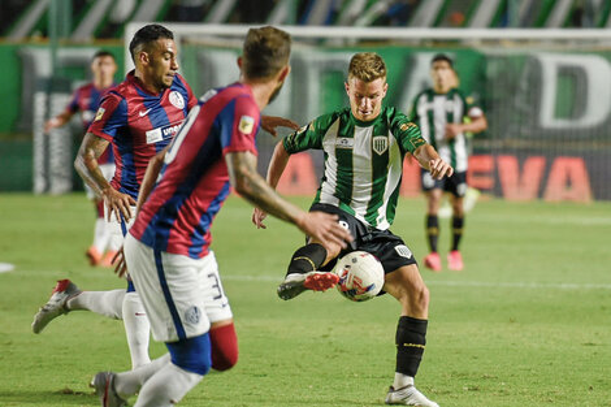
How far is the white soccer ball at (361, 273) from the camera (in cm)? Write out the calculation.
Edges: (332, 272), (384, 272)
Real size ≈ 28.5 cm
Size in the image = 384 − 332 = 52 px
Focal length ≈ 2140 px
Depth = focal length × real size ÷ size in the image = 2140 × 28.5 ÷ 52 = 1172.9 cm
